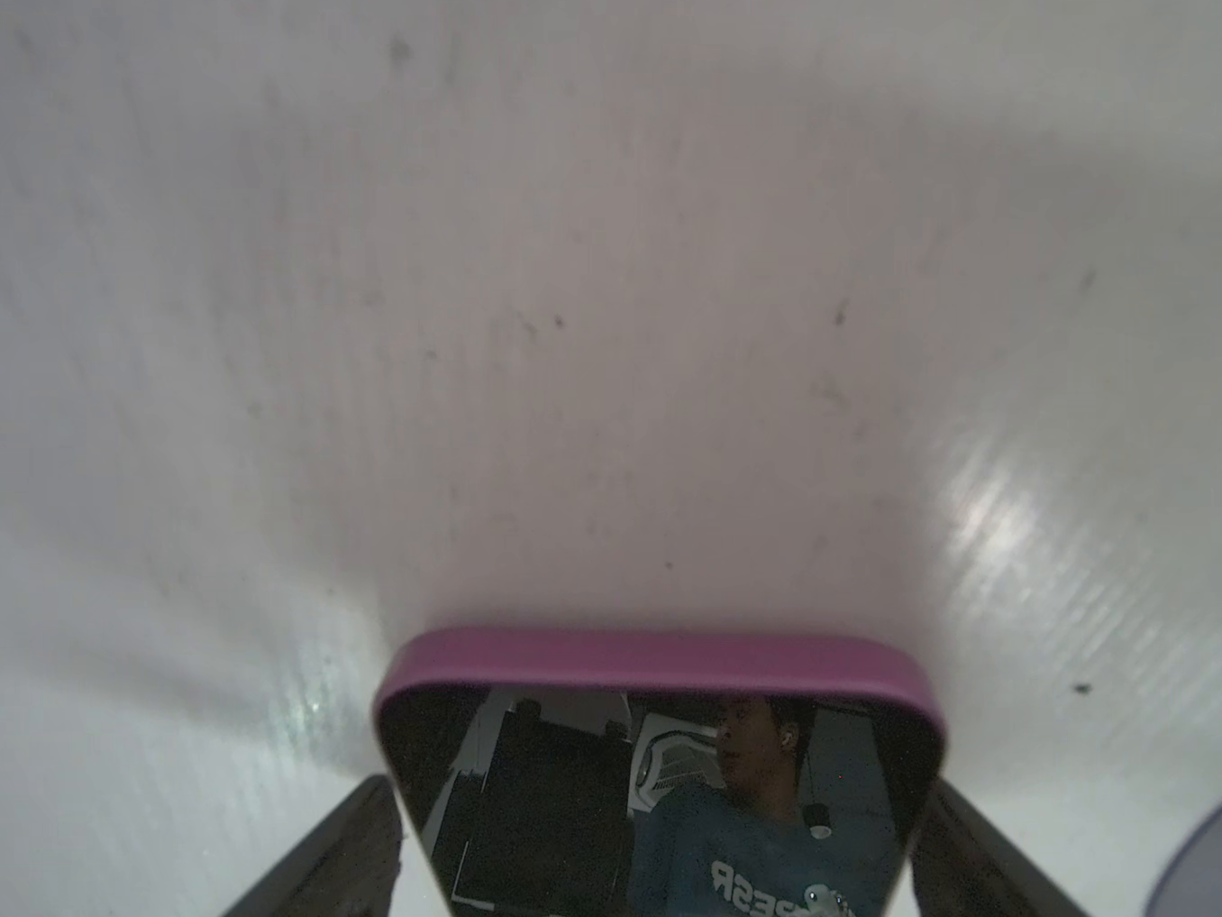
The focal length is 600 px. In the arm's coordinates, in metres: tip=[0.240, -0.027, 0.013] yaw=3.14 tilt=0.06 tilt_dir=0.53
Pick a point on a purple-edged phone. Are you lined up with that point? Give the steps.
Purple-edged phone: pixel (663, 793)
Spot straight below the gripper: (631, 794)
Error right in the image ~ 0.005 m
Error up in the image ~ 0.011 m
Image right, in the arm's axes = (cos(yaw), sin(yaw)) = (cos(3.14), sin(3.14)) = (-1.000, 0.002)
Image up, in the arm's axes = (-sin(yaw), cos(yaw)) = (-0.002, -1.000)
Move = error right * image right + error up * image up = 0.005 * (-1.000, 0.002) + 0.011 * (-0.002, -1.000) = (-0.005, -0.011) m
New position = tip + move = (0.240, -0.027) + (-0.005, -0.011) = (0.235, -0.038) m
Length of the move = sqrt((-0.005)**2 + (-0.011)**2) = 0.012 m
Lined up (within 0.02 m)? 0.012 < 0.02, so yes
